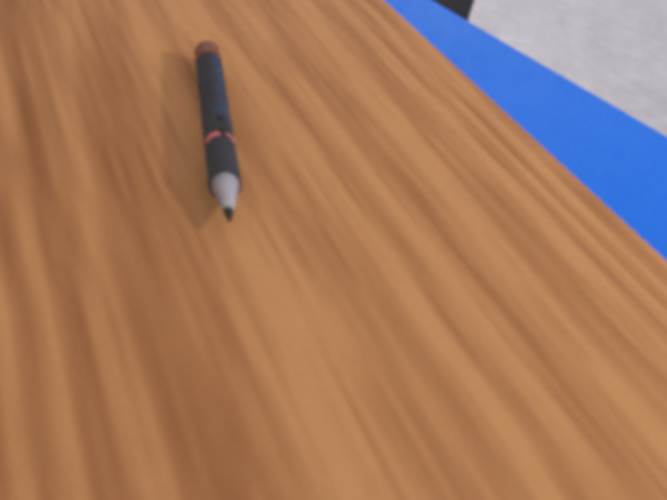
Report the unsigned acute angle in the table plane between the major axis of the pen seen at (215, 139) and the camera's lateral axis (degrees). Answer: 81
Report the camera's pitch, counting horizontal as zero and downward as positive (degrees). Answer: 28
